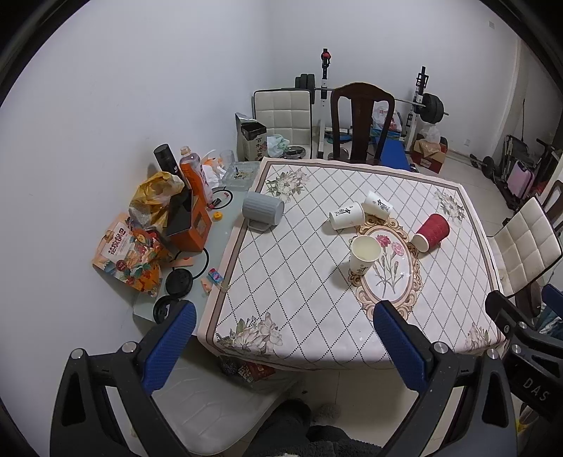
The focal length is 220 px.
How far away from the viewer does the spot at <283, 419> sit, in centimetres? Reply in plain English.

It's about 59.5 cm away.

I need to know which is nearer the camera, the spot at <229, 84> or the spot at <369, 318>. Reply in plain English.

It looks like the spot at <369, 318> is nearer.

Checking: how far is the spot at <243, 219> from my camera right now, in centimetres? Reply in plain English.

Around 66.6 cm.

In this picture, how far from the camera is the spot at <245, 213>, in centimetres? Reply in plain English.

I'd estimate 61.3 cm.

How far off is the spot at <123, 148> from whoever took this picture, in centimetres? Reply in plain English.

43.3 cm or so.

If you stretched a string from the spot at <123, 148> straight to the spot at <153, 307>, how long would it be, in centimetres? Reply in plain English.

Approximately 45.1 cm.

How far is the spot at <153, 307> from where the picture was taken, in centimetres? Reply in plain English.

50.7 cm.

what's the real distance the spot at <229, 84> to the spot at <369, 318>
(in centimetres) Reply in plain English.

Straight line: 123.8 cm.

